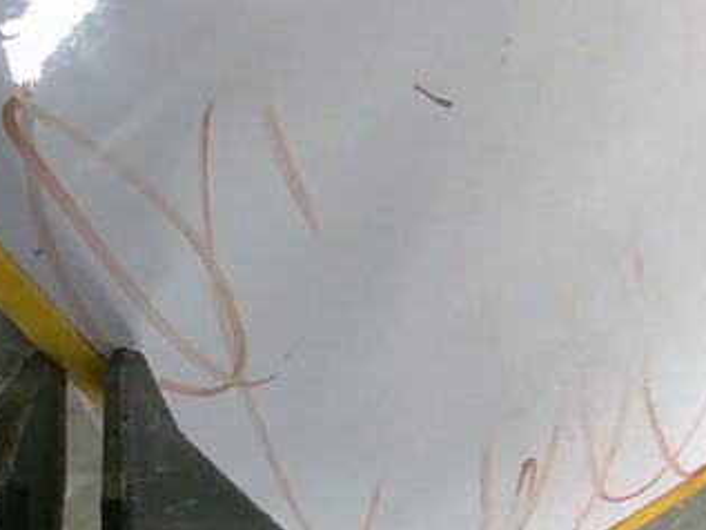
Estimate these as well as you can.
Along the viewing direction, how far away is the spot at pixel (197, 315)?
14.9 centimeters
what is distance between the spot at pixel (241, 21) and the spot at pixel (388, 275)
5.5 centimeters
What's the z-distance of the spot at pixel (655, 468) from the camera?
24.1 centimeters
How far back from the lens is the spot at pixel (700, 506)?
27.2 centimeters
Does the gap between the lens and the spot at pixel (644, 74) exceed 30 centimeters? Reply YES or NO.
NO
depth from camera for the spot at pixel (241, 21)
12.5 centimeters
